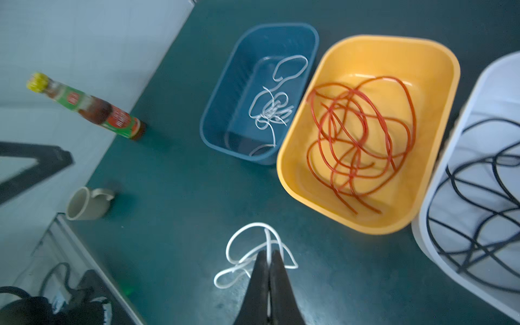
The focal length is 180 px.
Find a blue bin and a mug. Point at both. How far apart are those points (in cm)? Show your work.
Blue bin: pixel (271, 42), depth: about 38.9 cm
Mug: pixel (89, 203), depth: about 38.2 cm
Difference in the image plane: about 49.9 cm
Depth difference = 38.9 - 38.2 = 0.7 cm
Total distance = sqrt(difference in the image plane^2 + depth difference^2) = sqrt(49.9^2 + 0.7^2) = 49.9 cm
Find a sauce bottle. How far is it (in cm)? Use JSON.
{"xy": [94, 109], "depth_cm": 37.5}
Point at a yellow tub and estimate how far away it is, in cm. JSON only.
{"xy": [416, 60], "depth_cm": 26.2}
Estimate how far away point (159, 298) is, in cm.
31.4
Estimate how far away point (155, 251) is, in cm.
34.7
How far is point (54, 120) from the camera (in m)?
0.420
